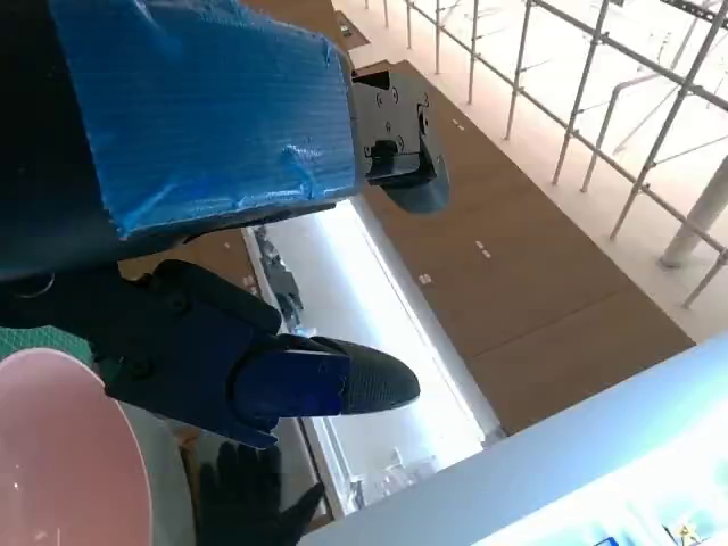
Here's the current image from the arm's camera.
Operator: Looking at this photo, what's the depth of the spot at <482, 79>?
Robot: ~361 cm
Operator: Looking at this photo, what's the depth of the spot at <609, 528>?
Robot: ~100 cm
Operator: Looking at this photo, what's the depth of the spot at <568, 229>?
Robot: ~231 cm
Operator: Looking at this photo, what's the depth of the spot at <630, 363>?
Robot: ~186 cm
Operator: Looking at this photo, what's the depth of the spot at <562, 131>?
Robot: ~313 cm
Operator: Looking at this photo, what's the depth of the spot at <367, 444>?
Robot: ~204 cm
